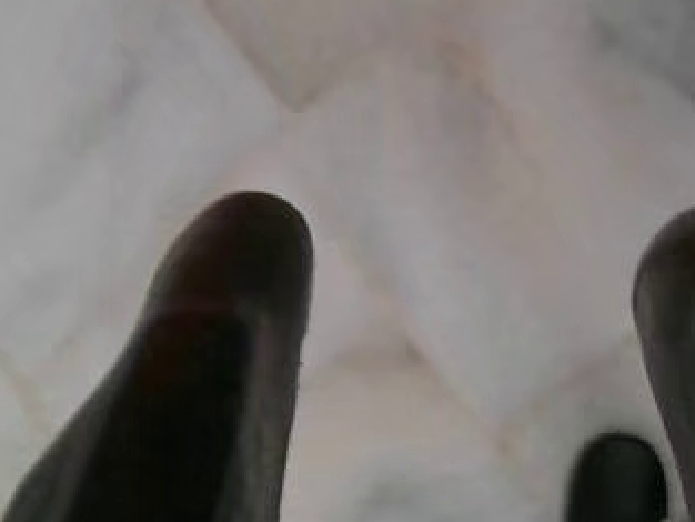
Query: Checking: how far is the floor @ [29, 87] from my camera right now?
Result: ~712 millimetres
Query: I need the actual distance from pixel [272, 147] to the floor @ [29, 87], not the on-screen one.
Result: ~200 millimetres
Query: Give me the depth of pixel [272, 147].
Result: ~678 millimetres
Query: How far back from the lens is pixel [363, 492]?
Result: ~653 millimetres
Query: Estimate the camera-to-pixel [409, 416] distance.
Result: ~651 millimetres
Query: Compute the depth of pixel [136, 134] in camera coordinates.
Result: ~695 millimetres
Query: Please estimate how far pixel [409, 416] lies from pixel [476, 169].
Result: ~185 millimetres
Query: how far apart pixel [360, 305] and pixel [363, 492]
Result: ~133 millimetres
